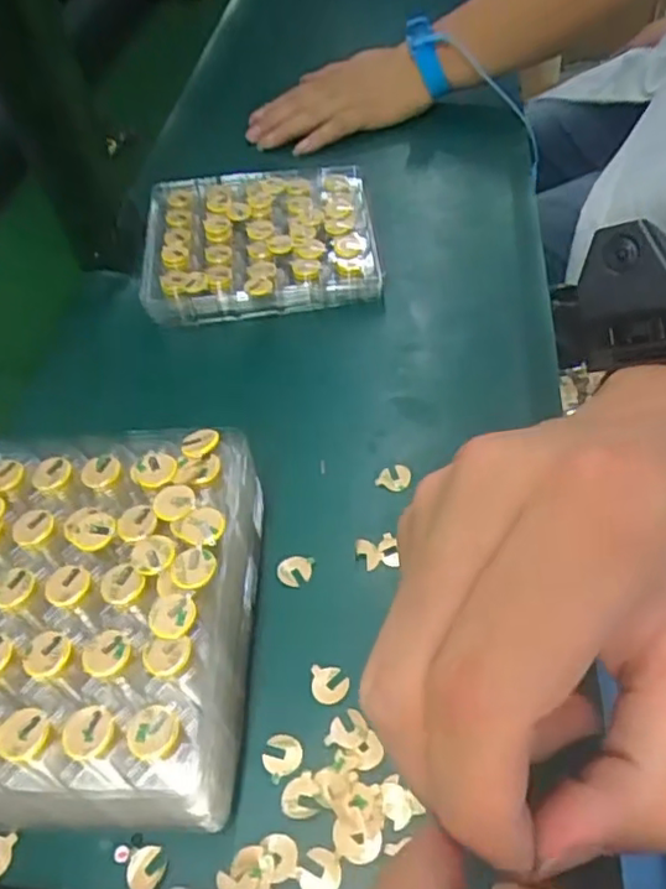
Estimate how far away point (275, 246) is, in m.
0.53
